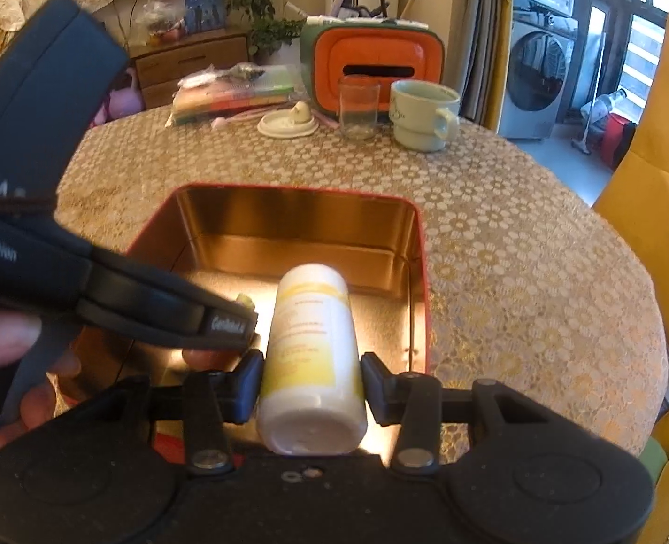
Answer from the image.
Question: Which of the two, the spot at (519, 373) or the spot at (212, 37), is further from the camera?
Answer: the spot at (212, 37)

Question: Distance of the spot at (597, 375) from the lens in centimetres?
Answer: 20.6 centimetres

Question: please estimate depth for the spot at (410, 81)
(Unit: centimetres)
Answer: 40.4 centimetres

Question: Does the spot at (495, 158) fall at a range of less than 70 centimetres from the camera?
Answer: yes

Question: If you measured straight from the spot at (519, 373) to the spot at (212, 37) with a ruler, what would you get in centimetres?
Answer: 162.4 centimetres

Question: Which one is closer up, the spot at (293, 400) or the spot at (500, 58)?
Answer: the spot at (293, 400)

